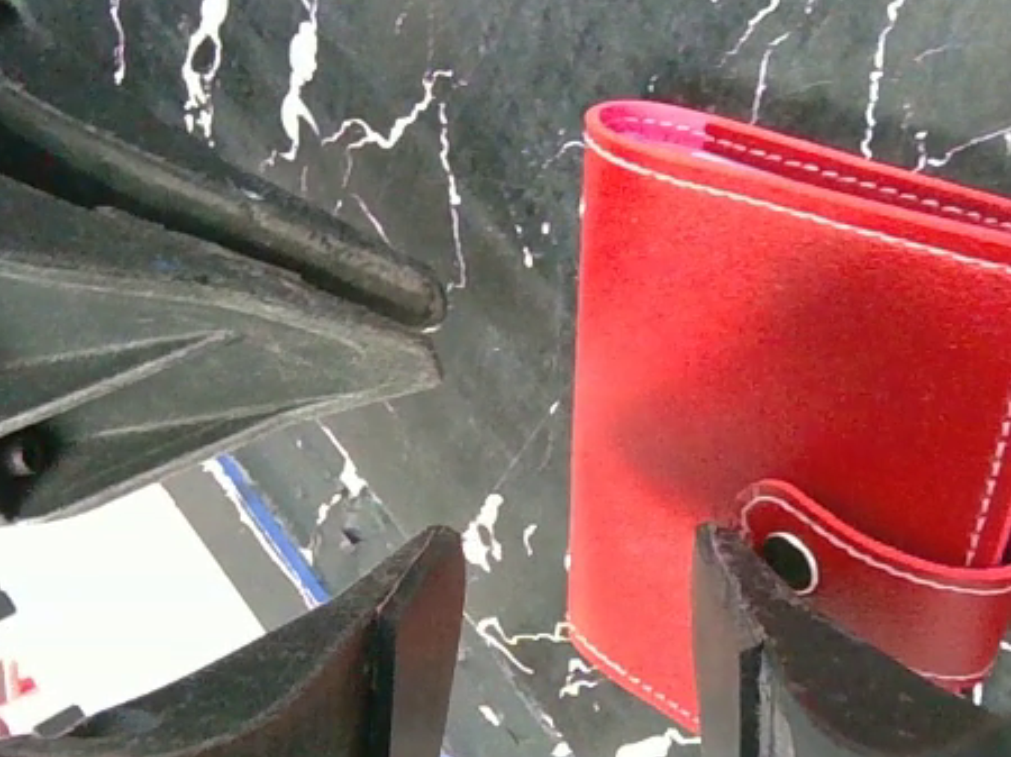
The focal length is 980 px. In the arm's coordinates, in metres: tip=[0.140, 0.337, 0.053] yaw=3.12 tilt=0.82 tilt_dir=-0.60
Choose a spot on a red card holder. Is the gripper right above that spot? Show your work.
Red card holder: pixel (827, 299)
Going straight down, the gripper lands at: (652, 498)
Error right in the image ≈ 0.030 m
Error up in the image ≈ 0.042 m
Image right, in the arm's axes = (cos(yaw), sin(yaw)) = (cos(3.12), sin(3.12)) = (-1.000, 0.022)
Image up, in the arm's axes = (-sin(yaw), cos(yaw)) = (-0.022, -1.000)
Move = error right × image right + error up × image up = 0.030 × (-1.000, 0.022) + 0.042 × (-0.022, -1.000) = (-0.031, -0.041) m
New position = tip + move = (0.140, 0.337) + (-0.031, -0.041) = (0.109, 0.296) m
Distance to move = √((-0.031)² + (-0.041)²) = 0.051 m
Lined up (within 0.02 m)? 0.051 ≥ 0.02, so no
